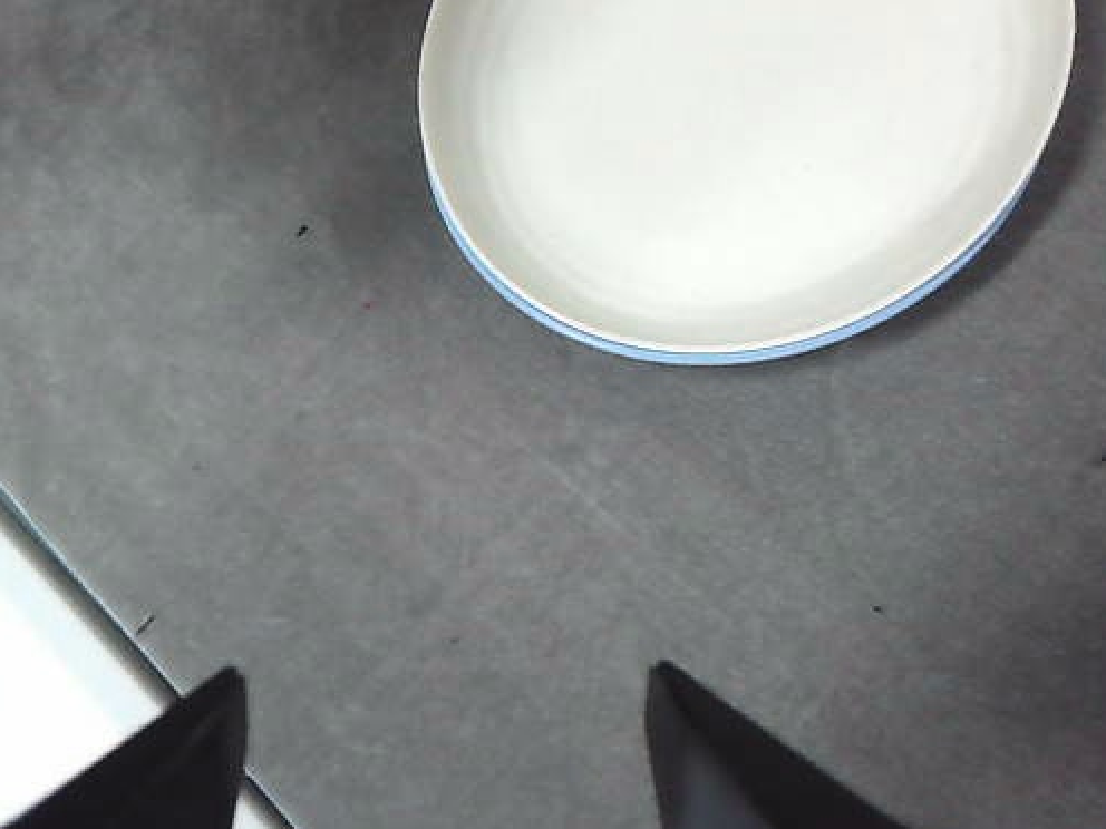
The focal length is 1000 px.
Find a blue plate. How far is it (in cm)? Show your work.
Pixel: (714, 353)
Endpoints: (422, 145), (1046, 145)
Size in pixels = 1046 - 422 = 624 px
Physical size ≈ 19.1 cm
Distance = focal length · physical size / size in pixels = 1000 · 19.1 / 624 = 30.6 cm
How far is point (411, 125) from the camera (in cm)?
38.4
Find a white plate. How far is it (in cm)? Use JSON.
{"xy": [748, 128], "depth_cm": 34.2}
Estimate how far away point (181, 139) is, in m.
0.408
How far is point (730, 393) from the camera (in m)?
0.328
